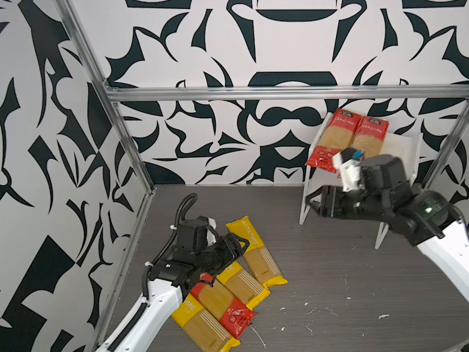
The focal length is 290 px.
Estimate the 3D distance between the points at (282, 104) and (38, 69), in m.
0.670
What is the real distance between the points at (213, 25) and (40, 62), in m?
0.442
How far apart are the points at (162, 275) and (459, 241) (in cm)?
51.4
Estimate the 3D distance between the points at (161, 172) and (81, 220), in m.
0.409
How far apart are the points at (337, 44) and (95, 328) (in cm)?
113.1
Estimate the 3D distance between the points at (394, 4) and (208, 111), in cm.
63.5
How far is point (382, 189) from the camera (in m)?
0.503
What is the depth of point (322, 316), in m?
0.895
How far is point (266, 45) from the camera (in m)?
0.864
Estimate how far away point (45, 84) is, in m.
0.726
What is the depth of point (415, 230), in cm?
46.6
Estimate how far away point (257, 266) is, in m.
0.980
